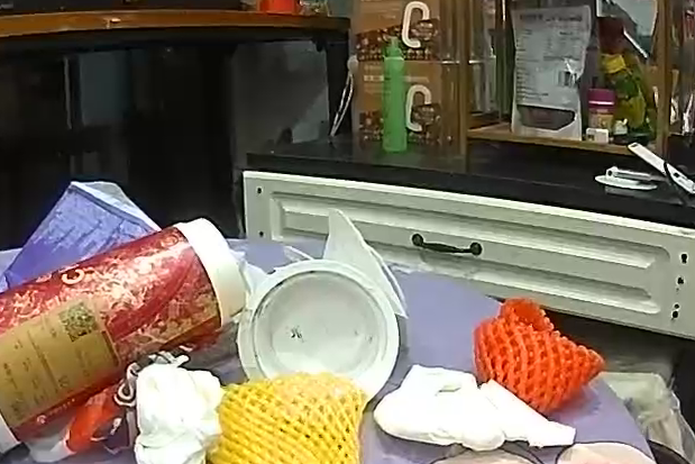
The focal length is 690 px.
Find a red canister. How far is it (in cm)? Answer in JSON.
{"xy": [3, 366], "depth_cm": 32.5}
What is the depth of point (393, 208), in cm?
102.1
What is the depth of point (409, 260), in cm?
102.7
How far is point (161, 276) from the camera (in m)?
0.36
